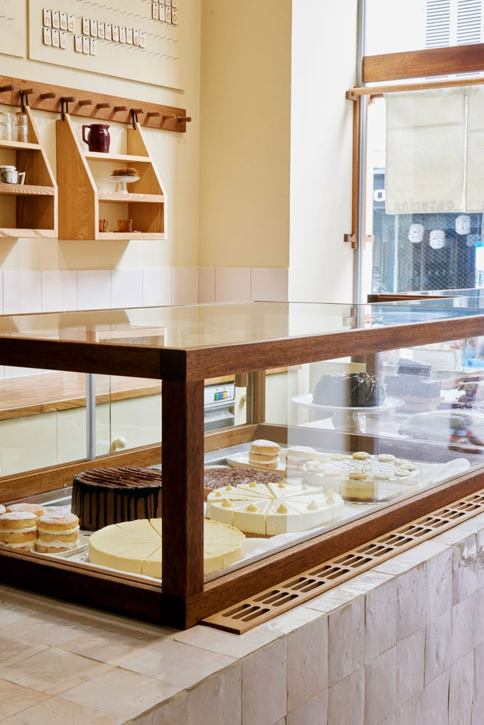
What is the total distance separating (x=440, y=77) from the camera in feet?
15.7

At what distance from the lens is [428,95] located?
15.7ft

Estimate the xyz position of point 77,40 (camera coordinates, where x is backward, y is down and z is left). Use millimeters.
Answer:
(-4086, -1503, 771)

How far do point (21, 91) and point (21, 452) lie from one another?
2554mm

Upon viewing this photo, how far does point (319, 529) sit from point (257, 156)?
11.8 ft

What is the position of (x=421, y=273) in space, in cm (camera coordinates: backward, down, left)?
(-496, -51, -102)

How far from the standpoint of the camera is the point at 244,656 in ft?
3.58

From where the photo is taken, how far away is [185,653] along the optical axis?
3.59 feet

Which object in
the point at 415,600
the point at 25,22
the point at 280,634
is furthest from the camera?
the point at 25,22

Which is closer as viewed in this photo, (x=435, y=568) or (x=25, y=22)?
(x=435, y=568)

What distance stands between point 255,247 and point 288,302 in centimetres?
269

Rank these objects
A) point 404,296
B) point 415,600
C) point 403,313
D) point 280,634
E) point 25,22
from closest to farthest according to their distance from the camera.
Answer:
point 280,634
point 415,600
point 403,313
point 404,296
point 25,22

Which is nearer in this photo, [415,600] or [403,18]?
[415,600]

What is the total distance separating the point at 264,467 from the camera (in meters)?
1.63

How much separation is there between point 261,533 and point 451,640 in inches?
18.1

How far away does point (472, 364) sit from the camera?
1971 millimetres

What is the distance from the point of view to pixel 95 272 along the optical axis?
14.1ft

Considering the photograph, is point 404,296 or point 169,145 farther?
point 169,145

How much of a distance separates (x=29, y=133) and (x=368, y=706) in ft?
10.0

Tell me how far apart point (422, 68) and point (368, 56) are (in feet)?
1.20

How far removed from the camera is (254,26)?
4.71 m

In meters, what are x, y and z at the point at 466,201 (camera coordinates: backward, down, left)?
(-4.78, -0.88, -1.23)

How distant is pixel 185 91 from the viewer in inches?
189
